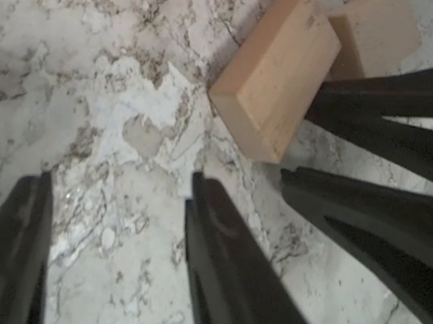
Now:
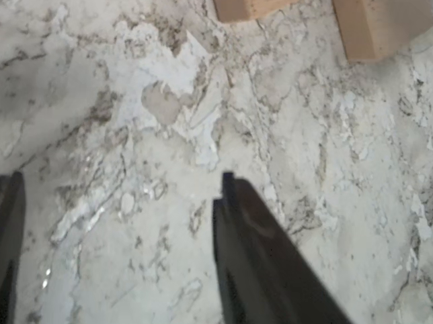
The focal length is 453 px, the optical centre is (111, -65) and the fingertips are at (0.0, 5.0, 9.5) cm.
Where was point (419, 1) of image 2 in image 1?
[406, 21]
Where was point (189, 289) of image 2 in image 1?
[171, 322]
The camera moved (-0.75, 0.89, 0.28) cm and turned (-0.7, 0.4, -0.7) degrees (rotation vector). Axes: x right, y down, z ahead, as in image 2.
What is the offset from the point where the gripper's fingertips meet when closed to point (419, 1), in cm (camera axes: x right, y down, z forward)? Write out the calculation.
In image 1: (406, 21)
Lens distortion: small
Without the rotation = (406, 21) rotated by (0.7, -0.4, 0.7) degrees = (400, 18)
Shift in x = 400 - 419 = -19 px
Pixels from centre = 400 - 111 = 289 px
Depth = (focal length * move right - pixels from centre * move ahead) / shift = (453 * (-0.75) - 289 * 0.28) / (-19) = (-339.75 - 80.92) / (-19) = -420.67 / (-19) = 22.1 cm
Right of the camera: about 15.0 cm
Down from the camera: about 3.0 cm
From the fingertips = (right, down, depth) - fingertips = (15.0, 3.0, 22.1) - (0.0, 5.0, 9.5) = (15.0, -2.0, 12.6) cm
Between the fingers? no
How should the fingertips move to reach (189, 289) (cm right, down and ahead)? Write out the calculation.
In image 1: (171, 322)
Lens distortion: small
Without the rotation = (171, 322) rotated by (0.7, -0.4, 0.7) degrees = (163, 313)
Shift in x = 163 - 189 = -26 px
Pixels from centre = 163 - 111 = 52 px
Depth = (focal length * move right - pixels from centre * move ahead) / shift = (453 * (-0.75) - 52 * 0.28) / (-26) = (-339.75 - 14.56) / (-26) = -354.31 / (-26) = 13.6 cm
Right of the camera: about 2.3 cm
Down from the camera: about 10.0 cm
From the fingertips = (right, down, depth) - fingertips = (2.3, 10.0, 13.6) - (0.0, 5.0, 9.5) = (2.3, 5.0, 4.1) cm
Between the fingers? no
